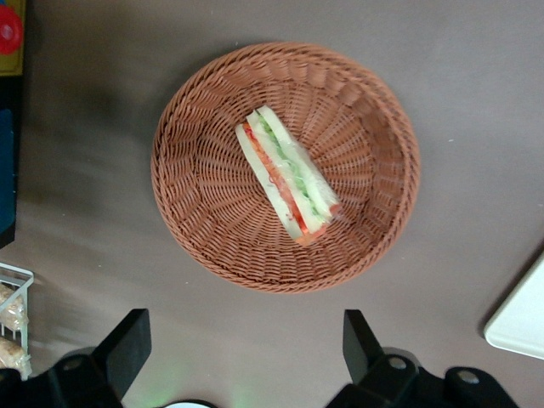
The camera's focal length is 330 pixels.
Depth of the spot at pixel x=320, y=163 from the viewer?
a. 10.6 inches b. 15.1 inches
b
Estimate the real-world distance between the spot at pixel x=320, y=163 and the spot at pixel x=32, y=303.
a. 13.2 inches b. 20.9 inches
b
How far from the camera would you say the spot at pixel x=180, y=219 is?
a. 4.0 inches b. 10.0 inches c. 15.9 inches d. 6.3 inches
c
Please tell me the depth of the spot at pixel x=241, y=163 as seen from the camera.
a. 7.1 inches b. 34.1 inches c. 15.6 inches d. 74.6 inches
c
